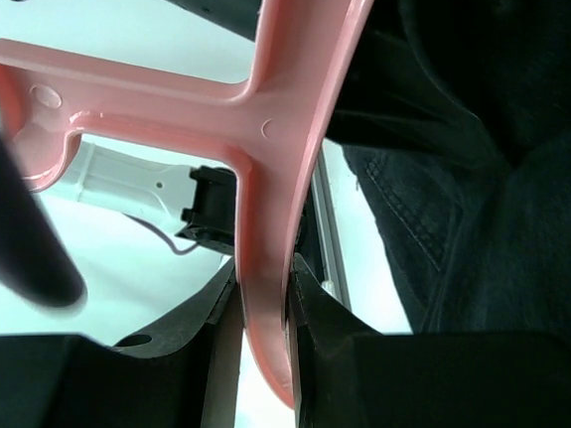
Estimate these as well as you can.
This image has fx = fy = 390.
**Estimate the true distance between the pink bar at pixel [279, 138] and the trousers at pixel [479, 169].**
about 12.2 centimetres

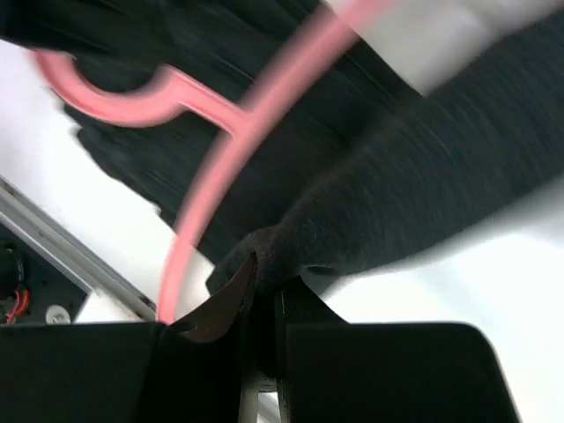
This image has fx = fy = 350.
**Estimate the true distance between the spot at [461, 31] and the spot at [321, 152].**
about 14.7 centimetres

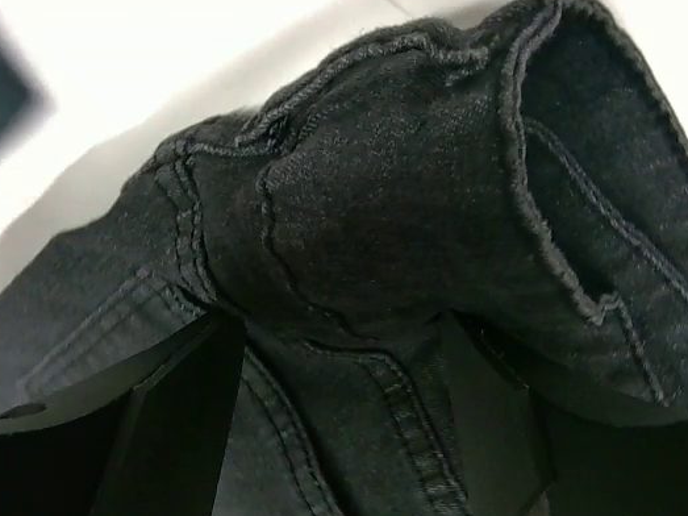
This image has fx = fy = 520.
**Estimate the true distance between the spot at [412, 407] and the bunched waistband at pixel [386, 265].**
about 4.6 centimetres

